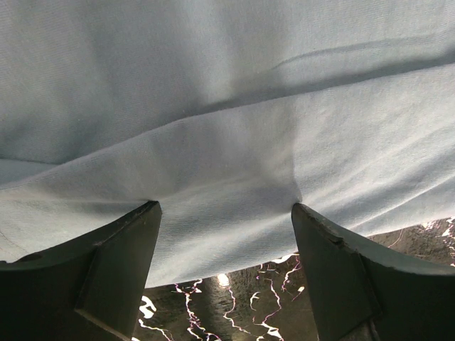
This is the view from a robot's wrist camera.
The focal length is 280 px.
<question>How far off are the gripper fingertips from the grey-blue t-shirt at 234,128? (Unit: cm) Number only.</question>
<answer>4.6</answer>
